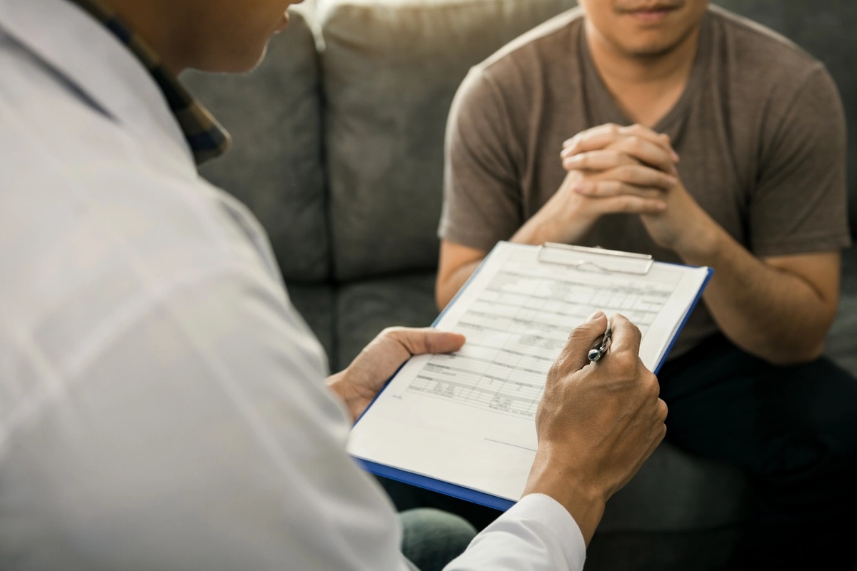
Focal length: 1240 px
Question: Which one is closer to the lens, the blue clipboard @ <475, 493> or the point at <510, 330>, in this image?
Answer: The blue clipboard @ <475, 493>.

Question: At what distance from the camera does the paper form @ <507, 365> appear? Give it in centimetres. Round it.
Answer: 104cm.

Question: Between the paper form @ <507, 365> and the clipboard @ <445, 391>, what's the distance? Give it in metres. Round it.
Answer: 0.06m.

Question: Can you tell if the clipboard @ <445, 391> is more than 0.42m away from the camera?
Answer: Yes.

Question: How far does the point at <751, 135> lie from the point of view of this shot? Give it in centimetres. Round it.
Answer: 138cm.

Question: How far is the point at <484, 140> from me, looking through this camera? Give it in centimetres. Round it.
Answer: 142cm.

